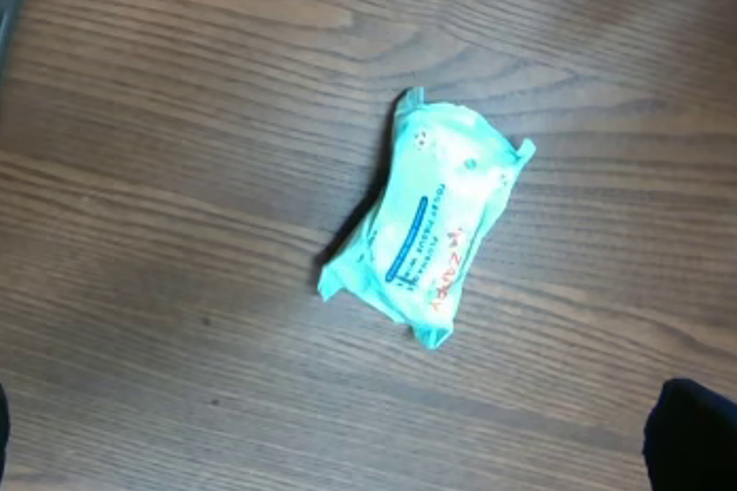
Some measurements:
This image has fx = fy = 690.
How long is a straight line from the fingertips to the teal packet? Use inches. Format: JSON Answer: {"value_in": 10.3}
